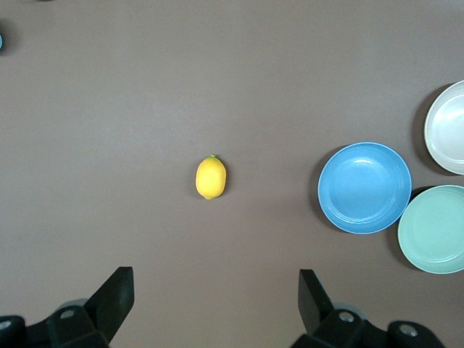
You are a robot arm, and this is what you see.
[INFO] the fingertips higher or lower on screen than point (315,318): higher
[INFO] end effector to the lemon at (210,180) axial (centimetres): 41
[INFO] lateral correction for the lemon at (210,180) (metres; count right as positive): -0.04
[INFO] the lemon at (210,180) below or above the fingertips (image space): above
